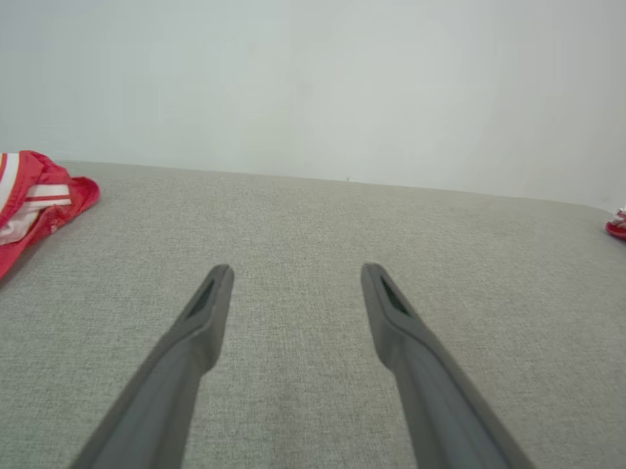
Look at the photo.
the spot at pixel (148, 144) or the spot at pixel (351, 378) in front: spot at pixel (351, 378)
the spot at pixel (399, 148) distance from viewpoint (centimeters): 71.5
farther target (the spot at pixel (593, 371), the spot at pixel (566, 193)): spot at pixel (566, 193)
the spot at pixel (465, 85) depth estimate (centimeters): 66.0
